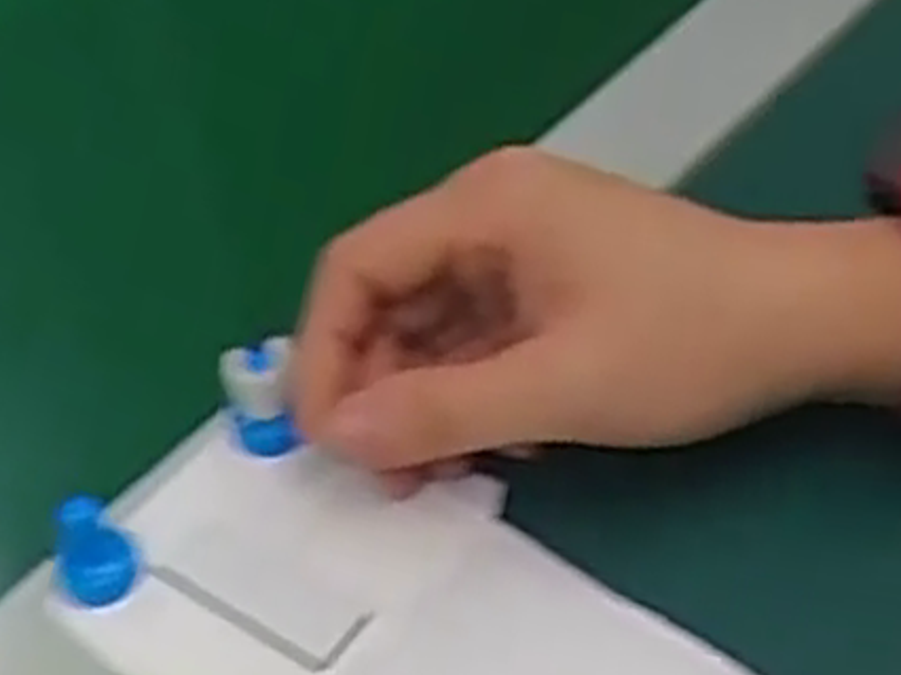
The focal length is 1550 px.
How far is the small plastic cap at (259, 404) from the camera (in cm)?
36.1
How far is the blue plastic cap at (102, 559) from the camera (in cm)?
34.6
